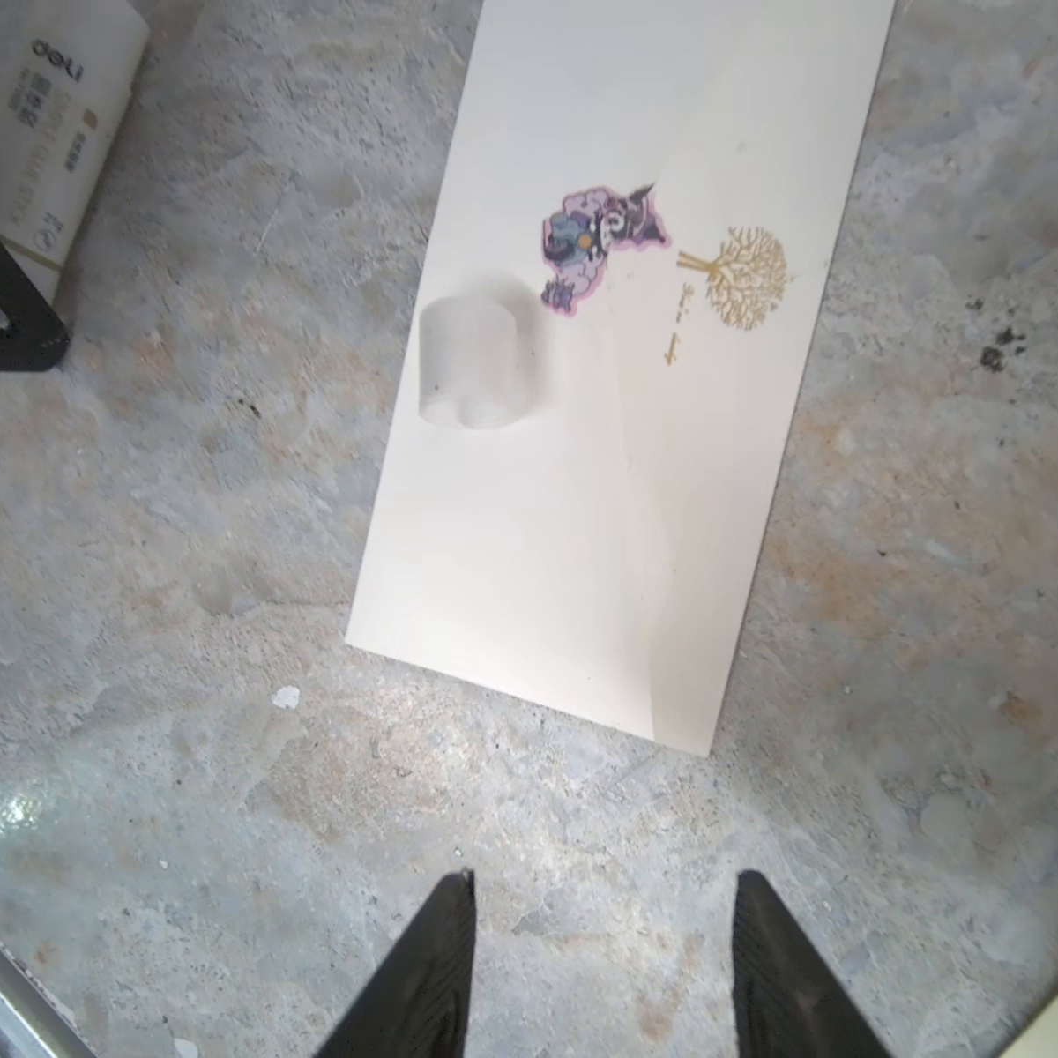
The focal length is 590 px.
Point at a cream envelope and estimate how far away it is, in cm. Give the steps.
Position in the image: (658, 130)
Edge pixels: (420, 284), (799, 378)
Apparent size = √((799 − 420)² + (378 − 284)²) = 390 px
Real size ≈ 11.1 cm
Distance = focal length × real size ÷ apparent size = 590 × 11.1 ÷ 390 = 16.8 cm
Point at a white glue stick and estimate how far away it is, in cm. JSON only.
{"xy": [58, 104], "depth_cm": 18.9}
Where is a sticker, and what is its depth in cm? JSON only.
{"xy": [605, 222], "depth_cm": 16.6}
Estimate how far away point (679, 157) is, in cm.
16.3
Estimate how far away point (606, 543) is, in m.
0.166
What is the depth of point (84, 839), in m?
0.193
